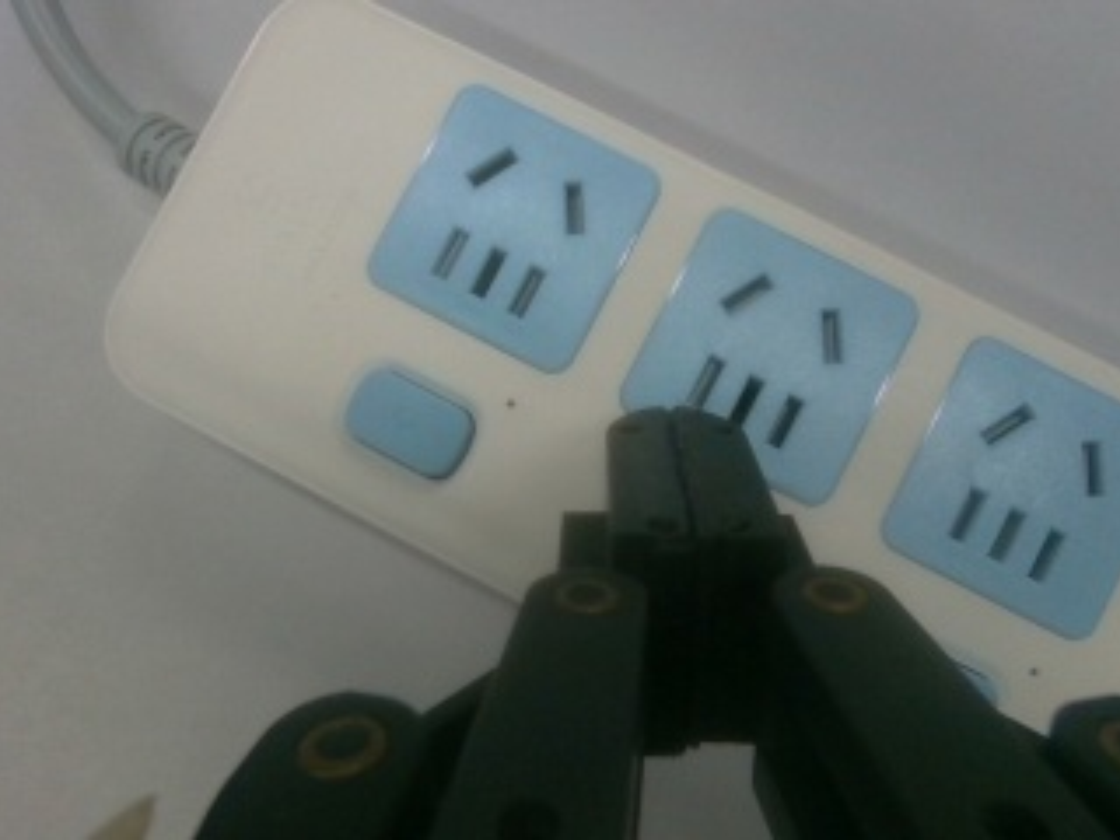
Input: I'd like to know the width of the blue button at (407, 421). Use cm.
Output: 1.2 cm, roughly.
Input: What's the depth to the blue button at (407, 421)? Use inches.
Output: The blue button at (407, 421) sits about 4.3 in away.
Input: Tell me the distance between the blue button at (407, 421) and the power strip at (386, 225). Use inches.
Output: My estimate is 1.2 in.
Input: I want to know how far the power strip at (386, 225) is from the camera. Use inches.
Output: Around 4.4 in.
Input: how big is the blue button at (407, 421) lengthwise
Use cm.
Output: Approximately 1.8 cm.
